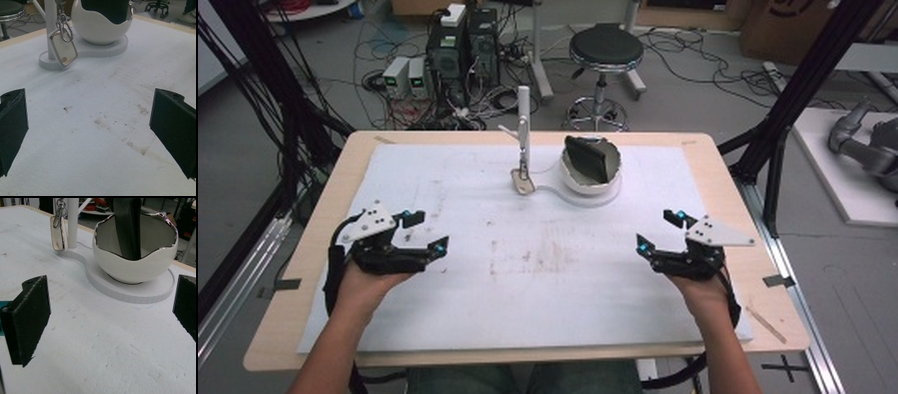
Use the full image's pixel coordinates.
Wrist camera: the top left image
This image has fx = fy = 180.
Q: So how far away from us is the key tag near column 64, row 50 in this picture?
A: 318 mm
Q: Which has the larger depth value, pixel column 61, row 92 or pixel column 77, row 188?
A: pixel column 61, row 92
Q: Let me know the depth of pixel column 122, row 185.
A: 187 mm
